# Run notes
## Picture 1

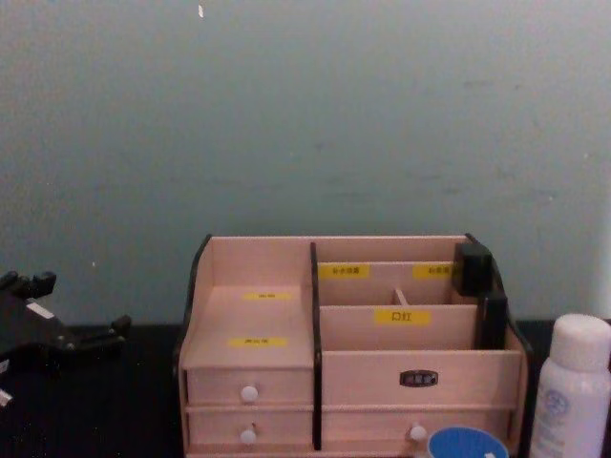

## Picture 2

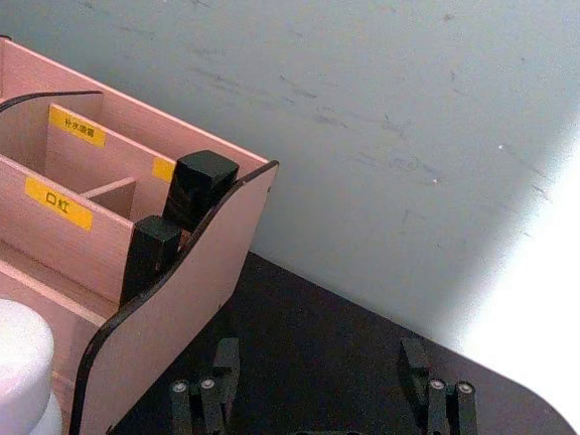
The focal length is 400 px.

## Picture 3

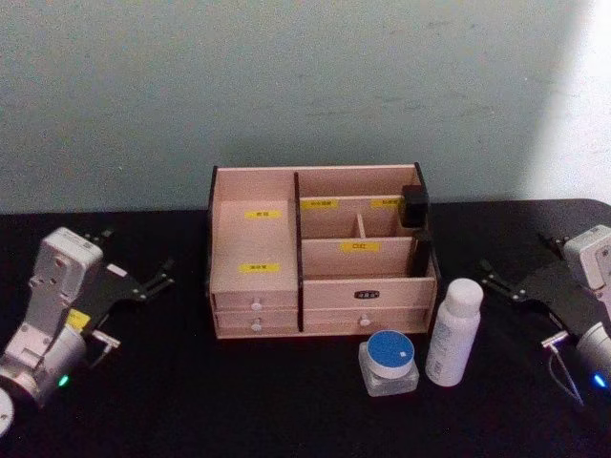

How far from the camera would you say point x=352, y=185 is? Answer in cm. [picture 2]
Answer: approx. 40.9 centimetres
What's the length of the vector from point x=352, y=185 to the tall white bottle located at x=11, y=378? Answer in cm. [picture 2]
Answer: approx. 34.9 centimetres
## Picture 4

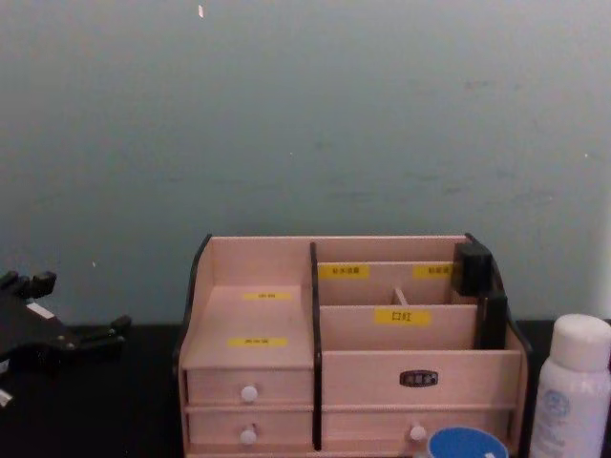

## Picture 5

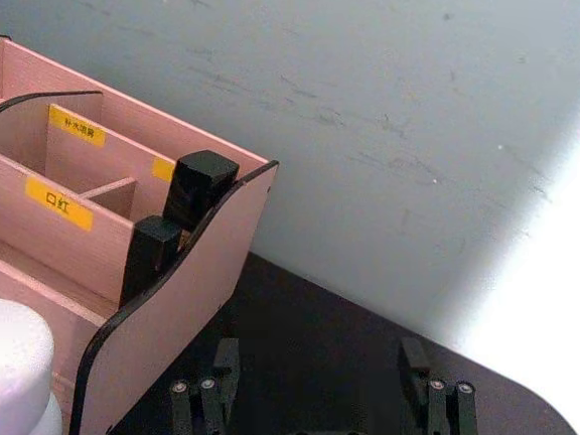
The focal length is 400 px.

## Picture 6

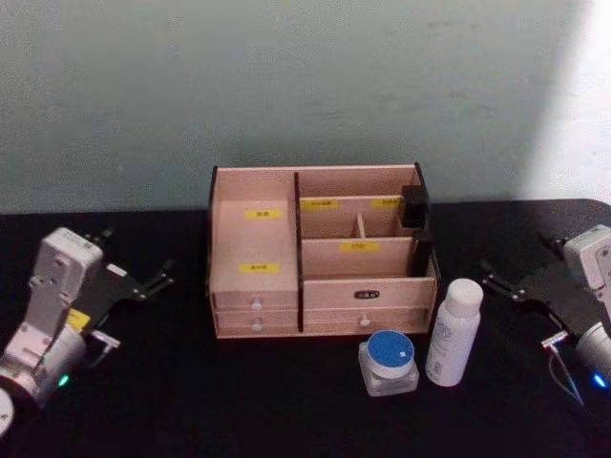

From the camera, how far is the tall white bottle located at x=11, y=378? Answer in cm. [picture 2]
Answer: approx. 9.2 centimetres
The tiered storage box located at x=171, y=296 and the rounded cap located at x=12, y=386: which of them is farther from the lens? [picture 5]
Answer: the tiered storage box
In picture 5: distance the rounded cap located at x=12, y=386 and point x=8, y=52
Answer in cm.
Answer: approx. 37.2 centimetres
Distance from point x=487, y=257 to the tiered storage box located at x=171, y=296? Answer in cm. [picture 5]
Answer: approx. 31.9 centimetres
